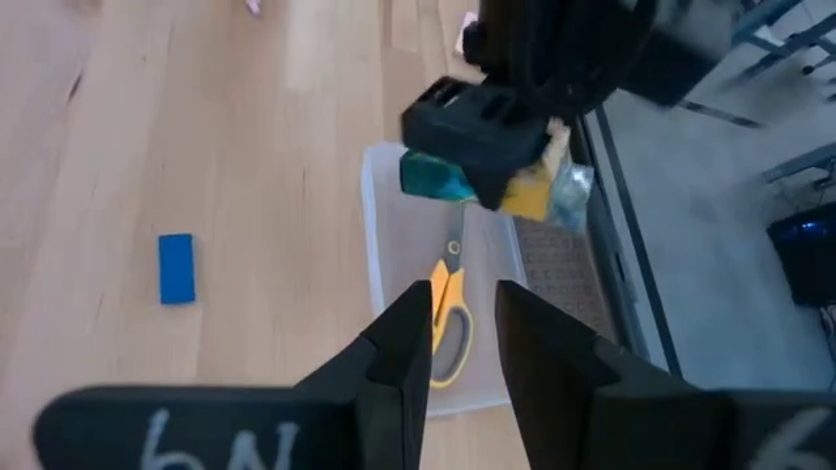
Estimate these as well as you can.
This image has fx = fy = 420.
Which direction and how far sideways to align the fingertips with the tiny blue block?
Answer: left: 179 millimeters
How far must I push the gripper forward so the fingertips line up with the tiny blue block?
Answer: approx. 174 millimeters
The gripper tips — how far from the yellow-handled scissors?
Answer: approx. 267 millimeters
